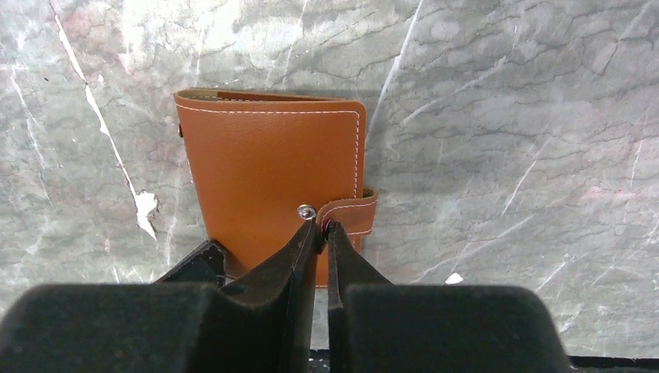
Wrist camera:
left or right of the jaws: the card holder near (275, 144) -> Left
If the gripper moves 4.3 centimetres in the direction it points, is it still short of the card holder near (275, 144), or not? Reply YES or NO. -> NO
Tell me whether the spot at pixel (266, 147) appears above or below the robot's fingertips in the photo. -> Above
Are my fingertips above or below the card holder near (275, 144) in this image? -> Below
